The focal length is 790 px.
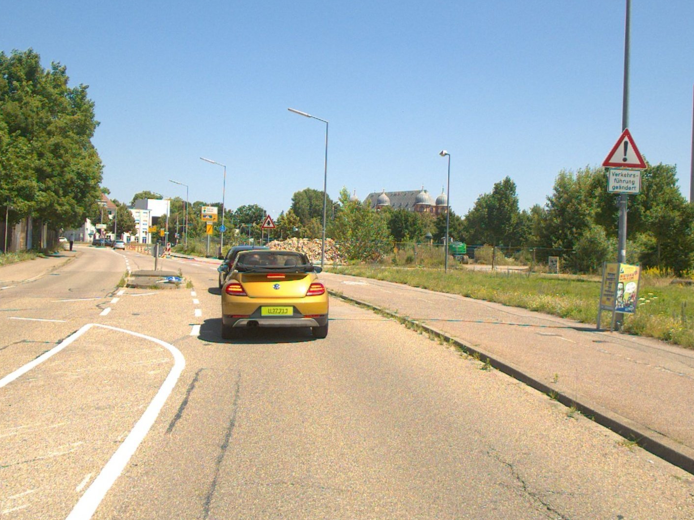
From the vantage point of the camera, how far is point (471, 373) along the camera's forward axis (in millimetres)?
9952

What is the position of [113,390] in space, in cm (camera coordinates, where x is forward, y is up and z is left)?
(839, -133, 249)

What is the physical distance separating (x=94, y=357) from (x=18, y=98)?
154ft

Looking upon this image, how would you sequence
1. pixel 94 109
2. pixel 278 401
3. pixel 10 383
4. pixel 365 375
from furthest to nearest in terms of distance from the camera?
pixel 94 109 > pixel 365 375 > pixel 10 383 > pixel 278 401

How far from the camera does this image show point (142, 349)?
1182 centimetres

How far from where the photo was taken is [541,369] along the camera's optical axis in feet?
32.4

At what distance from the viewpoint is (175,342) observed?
41.6ft

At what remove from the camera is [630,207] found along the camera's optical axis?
41953 millimetres

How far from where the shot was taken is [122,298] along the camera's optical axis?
21.4 m

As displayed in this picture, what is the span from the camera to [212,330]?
14.5 m

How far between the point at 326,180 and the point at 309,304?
34186 mm

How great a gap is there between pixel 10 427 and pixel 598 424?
512cm

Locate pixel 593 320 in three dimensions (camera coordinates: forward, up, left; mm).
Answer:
(16611, -1198, -5151)

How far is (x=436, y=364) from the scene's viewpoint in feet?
34.8

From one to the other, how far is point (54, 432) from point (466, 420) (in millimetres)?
3574

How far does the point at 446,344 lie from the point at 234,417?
616 cm

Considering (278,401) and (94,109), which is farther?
(94,109)

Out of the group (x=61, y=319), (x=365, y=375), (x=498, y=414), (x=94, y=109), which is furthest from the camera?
(x=94, y=109)

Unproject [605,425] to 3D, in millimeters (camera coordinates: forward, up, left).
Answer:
(6990, -1381, -2260)

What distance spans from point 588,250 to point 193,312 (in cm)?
5299

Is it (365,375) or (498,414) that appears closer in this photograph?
(498,414)

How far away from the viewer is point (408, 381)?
9.22 m

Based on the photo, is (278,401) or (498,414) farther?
(278,401)
